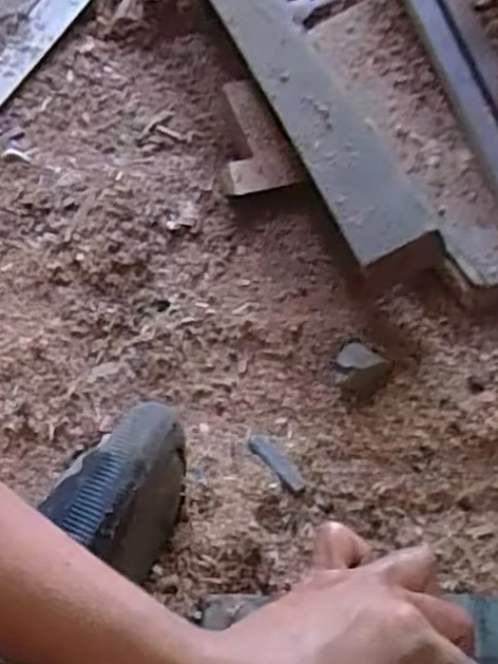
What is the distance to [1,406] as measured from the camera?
0.512m

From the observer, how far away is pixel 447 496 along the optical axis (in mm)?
463

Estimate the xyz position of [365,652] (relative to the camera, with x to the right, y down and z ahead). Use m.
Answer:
(0.049, 0.133, 0.304)

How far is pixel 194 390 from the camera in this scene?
0.520 m

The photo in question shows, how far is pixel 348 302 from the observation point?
54.3cm

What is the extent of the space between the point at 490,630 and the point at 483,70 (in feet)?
1.289

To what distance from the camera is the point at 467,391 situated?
495 millimetres

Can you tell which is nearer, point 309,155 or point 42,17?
point 309,155

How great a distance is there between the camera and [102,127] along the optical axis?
2.163 feet

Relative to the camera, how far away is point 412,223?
49.0 cm

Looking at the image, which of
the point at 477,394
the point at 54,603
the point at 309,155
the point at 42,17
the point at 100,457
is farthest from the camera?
the point at 42,17

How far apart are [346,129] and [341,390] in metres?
0.180

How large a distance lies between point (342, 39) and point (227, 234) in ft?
0.618

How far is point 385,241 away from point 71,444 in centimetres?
24.3

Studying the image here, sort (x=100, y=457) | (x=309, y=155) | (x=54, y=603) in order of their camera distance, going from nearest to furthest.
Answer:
(x=54, y=603)
(x=100, y=457)
(x=309, y=155)

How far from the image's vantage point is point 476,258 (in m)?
0.532

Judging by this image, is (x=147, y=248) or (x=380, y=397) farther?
(x=147, y=248)

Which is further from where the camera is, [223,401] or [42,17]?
[42,17]

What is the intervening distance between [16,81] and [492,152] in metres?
0.399

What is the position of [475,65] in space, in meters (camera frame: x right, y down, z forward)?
(0.163, -0.189, 0.592)

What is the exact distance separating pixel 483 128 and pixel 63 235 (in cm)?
31.6

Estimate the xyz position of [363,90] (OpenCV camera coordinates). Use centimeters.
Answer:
(8.7, -18.3, 62.2)

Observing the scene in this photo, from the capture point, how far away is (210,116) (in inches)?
25.90
